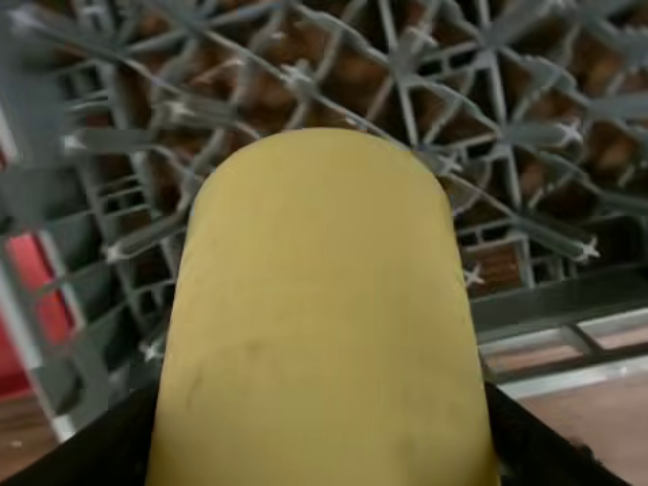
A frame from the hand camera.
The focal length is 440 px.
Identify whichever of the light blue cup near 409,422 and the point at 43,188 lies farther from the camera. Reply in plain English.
I don't see any light blue cup in this image.

Find the depth of the point at 120,220. Use cm. Round it. Reply in plain English.
Measured from the camera, the point at 120,220 is 28 centimetres away.

Find the distance between the point at 266,262 and the point at 24,443. Use cm. Round it. Reply in plain English.
The actual distance between the point at 266,262 and the point at 24,443 is close to 38 centimetres.

Find the yellow cup. Give the pixel, then the depth in cm.
317,297, 8 centimetres

